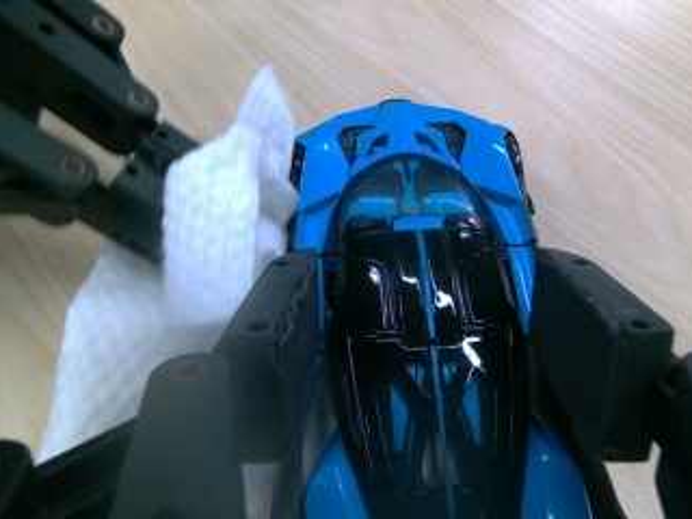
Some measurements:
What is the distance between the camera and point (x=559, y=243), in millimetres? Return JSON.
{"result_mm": 142}
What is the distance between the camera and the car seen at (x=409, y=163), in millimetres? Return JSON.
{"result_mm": 132}
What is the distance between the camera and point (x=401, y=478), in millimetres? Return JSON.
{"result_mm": 88}
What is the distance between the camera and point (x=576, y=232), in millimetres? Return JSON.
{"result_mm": 143}
